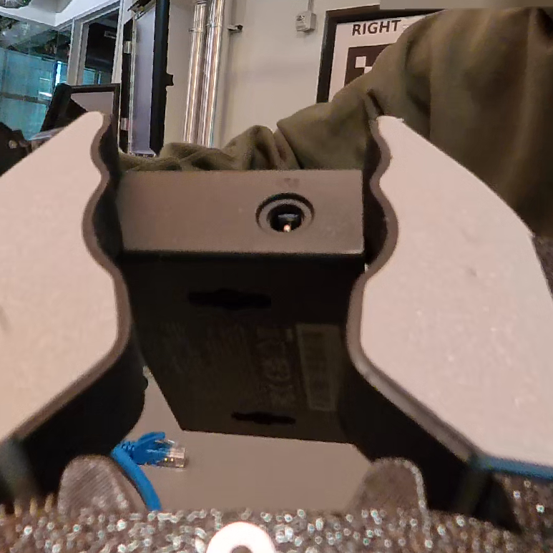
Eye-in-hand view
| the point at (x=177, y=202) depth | 11.6 centimetres |
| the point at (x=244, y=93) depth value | 398.3 centimetres |
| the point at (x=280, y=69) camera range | 370.6 centimetres |
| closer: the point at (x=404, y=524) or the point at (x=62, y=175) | the point at (x=404, y=524) |
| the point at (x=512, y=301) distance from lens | 8.3 centimetres |
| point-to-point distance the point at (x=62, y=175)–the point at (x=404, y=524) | 7.6 centimetres |
